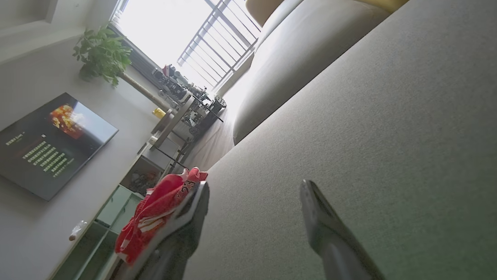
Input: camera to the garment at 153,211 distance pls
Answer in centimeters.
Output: Roughly 51.2 cm.
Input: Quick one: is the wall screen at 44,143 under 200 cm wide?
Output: yes
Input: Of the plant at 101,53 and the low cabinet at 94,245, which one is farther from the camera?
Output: The plant is the more distant one.
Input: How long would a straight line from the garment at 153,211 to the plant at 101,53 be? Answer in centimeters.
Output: They're about 338.5 cm apart.
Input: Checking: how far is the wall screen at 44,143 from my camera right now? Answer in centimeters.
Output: The wall screen at 44,143 sits about 214.7 cm away.
